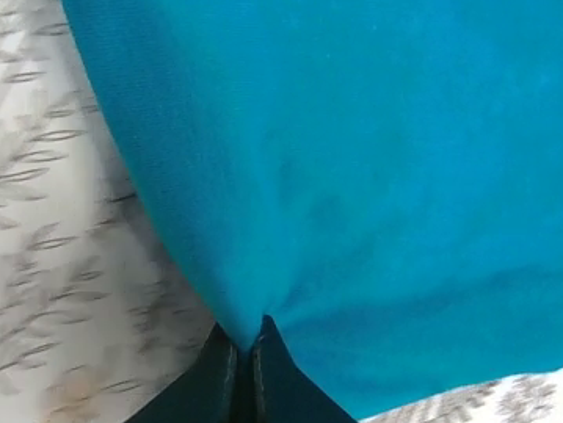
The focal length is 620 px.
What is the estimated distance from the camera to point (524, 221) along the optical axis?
0.586 feet

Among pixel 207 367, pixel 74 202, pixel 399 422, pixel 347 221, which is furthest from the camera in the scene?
pixel 399 422

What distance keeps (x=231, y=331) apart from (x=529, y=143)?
0.100 metres

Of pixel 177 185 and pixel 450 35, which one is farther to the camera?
pixel 450 35

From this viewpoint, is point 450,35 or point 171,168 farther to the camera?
point 450,35

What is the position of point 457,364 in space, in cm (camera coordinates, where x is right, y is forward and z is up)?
(5.2, 18.3, -4.5)

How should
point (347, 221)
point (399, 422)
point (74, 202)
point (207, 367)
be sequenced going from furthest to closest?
point (399, 422), point (347, 221), point (74, 202), point (207, 367)

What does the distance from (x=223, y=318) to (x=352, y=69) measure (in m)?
0.066

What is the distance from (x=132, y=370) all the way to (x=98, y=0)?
8.2cm

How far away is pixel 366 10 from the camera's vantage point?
0.477 ft

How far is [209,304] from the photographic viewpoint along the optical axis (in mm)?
142

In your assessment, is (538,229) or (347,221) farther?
(538,229)

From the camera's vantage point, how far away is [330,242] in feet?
0.507

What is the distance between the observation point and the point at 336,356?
16.4 cm

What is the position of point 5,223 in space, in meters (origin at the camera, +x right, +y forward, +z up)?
(-0.057, 0.124, -0.002)

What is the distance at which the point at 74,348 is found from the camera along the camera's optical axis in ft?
0.446

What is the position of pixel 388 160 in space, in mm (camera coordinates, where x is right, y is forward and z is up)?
(26, 157, 13)

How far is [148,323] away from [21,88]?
5.9cm

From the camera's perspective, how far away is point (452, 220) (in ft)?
0.549

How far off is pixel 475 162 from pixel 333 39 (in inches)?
2.08

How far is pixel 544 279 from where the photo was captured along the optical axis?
0.189 metres

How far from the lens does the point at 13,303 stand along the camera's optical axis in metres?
0.128
